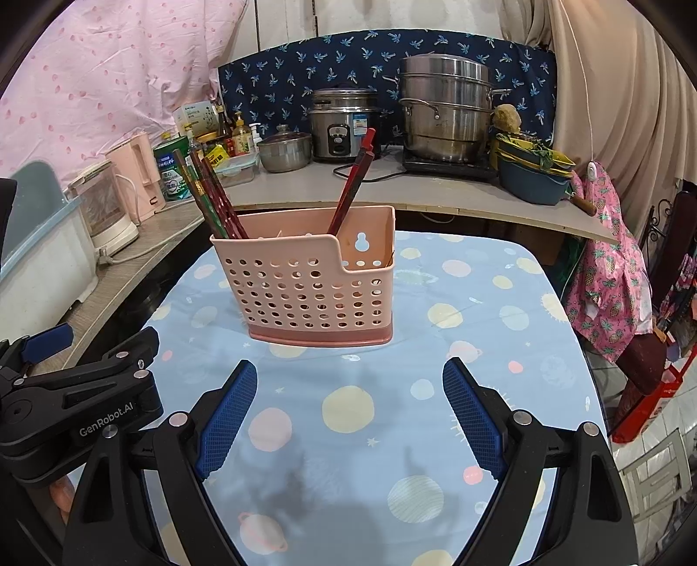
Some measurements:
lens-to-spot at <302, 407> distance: 261 mm
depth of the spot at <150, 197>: 577 mm
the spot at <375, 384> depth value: 277 mm
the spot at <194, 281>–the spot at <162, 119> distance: 823 mm
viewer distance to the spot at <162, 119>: 689 mm
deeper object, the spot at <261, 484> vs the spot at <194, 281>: the spot at <194, 281>
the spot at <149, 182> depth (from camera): 536 mm
